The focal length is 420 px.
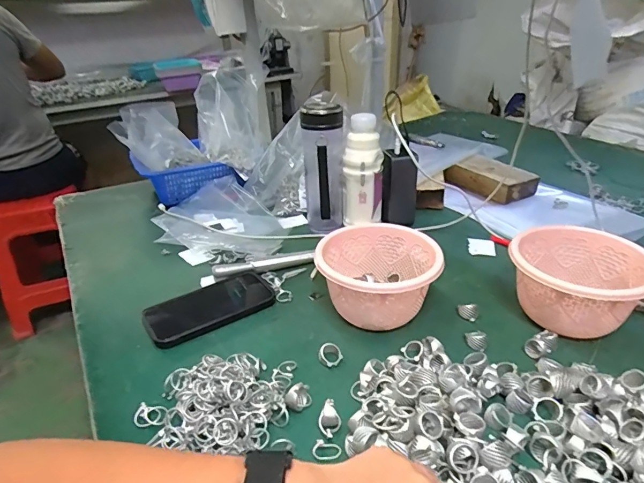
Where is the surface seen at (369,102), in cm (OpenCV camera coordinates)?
(12.7, -36.9, 111.7)

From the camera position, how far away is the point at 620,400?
15.45 inches

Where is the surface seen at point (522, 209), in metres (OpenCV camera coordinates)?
(0.381, -0.062, 0.801)

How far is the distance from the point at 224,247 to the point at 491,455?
0.492 m

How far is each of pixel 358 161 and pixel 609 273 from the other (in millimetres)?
381

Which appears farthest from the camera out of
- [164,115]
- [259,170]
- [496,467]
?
[164,115]

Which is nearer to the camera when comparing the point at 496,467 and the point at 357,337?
the point at 496,467

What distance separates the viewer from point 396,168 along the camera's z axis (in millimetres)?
713

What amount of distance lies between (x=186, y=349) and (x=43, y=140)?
142.5cm

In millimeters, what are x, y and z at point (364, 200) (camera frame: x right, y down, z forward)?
(73, -70, 722)

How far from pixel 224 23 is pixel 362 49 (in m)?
0.343

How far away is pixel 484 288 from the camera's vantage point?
1.956 feet

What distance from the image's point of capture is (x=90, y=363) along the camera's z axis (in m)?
0.474

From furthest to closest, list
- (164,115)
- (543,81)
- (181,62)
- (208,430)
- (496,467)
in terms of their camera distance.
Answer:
(181,62)
(543,81)
(164,115)
(208,430)
(496,467)

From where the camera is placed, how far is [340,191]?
0.749 m

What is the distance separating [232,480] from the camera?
234mm

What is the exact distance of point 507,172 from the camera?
0.835 metres

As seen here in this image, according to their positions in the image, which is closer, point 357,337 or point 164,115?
point 357,337

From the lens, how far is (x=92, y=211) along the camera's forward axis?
82.3cm

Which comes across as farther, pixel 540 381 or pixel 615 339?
pixel 615 339

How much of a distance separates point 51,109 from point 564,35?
84.33 inches

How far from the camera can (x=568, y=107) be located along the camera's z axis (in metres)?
1.905

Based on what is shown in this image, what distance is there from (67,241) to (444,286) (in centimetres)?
65.2
